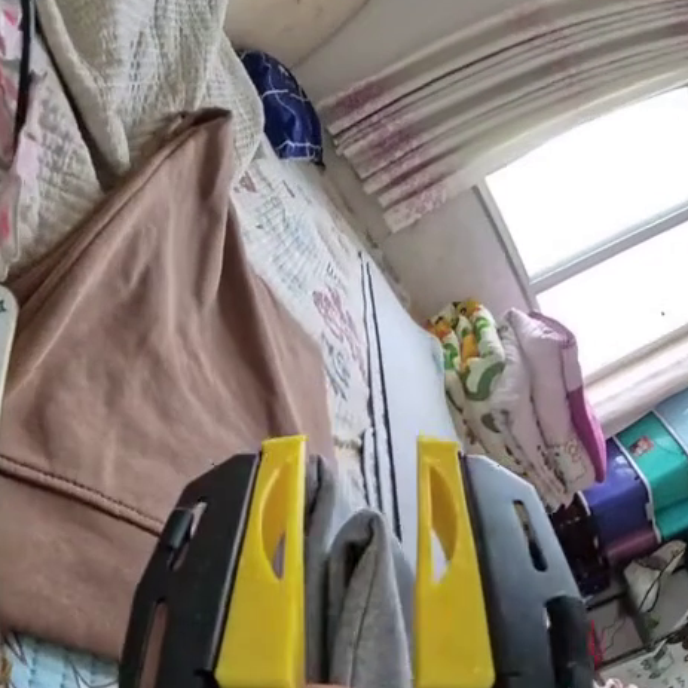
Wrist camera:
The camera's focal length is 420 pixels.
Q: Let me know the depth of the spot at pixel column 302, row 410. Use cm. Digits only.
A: 50
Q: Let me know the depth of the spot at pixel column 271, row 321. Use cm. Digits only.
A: 55
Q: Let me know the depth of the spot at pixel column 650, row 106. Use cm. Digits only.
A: 213
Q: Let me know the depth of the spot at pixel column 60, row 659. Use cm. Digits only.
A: 14
